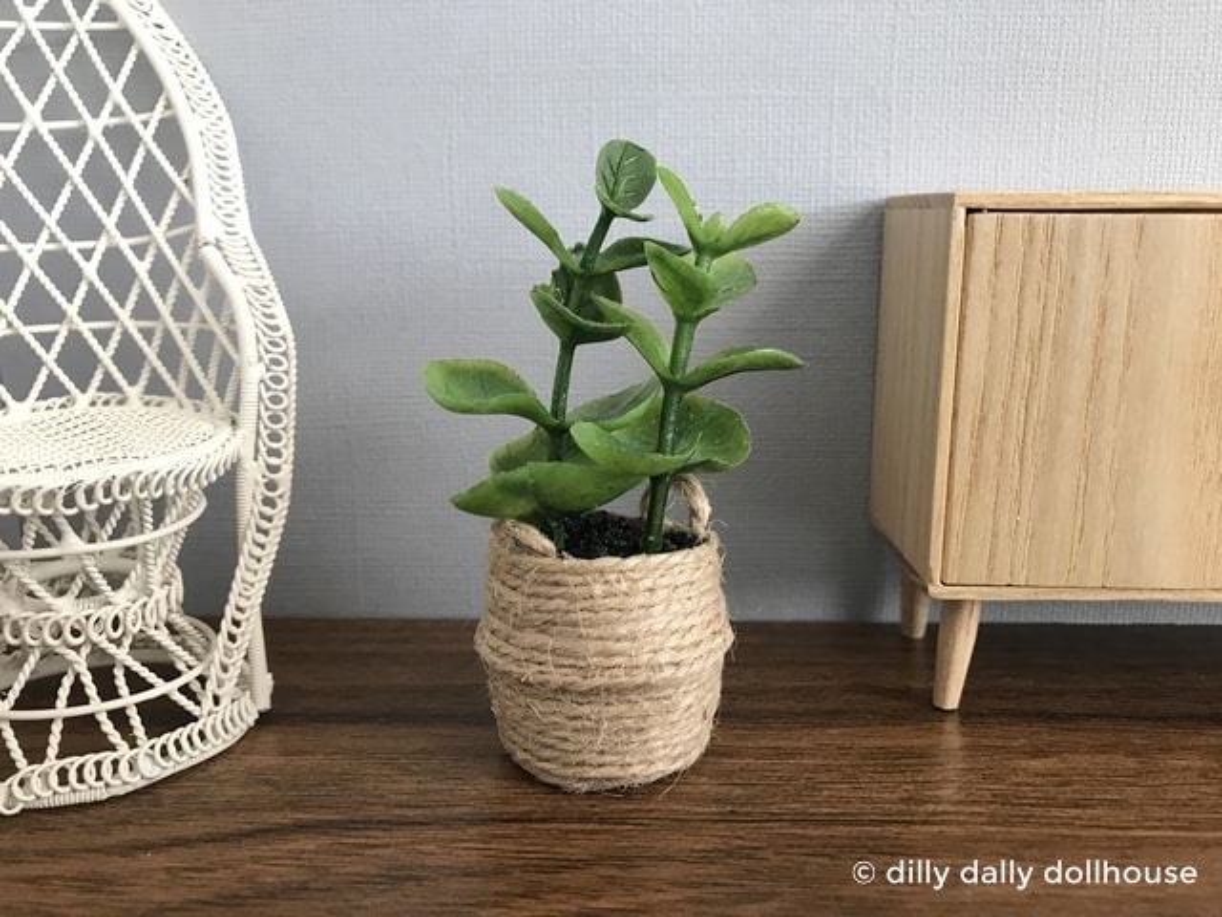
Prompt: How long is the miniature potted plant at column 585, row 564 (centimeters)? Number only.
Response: 5.4

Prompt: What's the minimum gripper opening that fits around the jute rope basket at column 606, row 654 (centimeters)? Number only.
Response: 2.1

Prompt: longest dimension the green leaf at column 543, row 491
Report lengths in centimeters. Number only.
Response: 1.6

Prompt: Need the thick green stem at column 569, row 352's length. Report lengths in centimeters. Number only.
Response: 2.9

